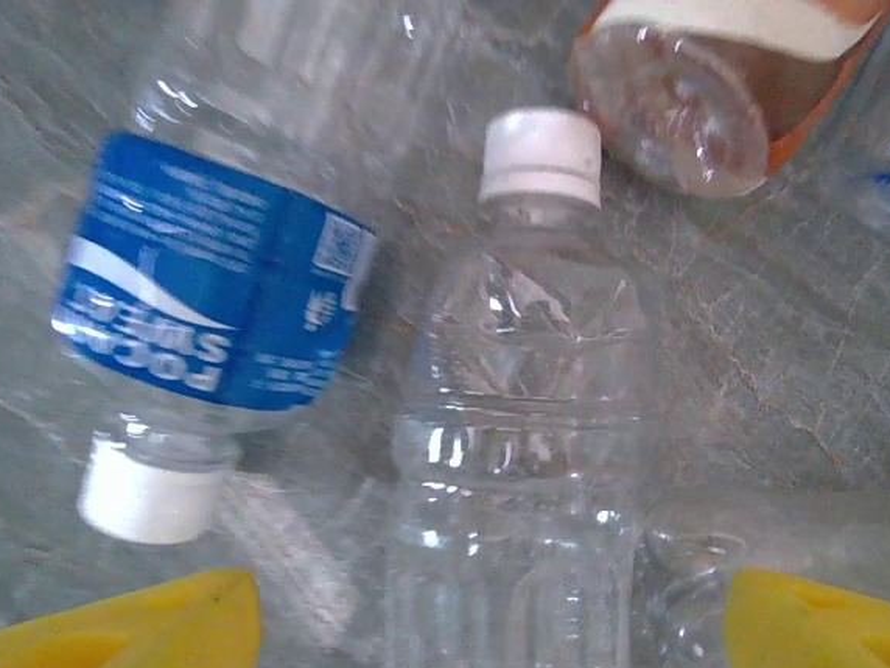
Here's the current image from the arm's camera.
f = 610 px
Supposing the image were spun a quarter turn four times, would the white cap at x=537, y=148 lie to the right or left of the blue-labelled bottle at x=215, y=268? Right.
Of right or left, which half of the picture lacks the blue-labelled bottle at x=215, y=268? Right.
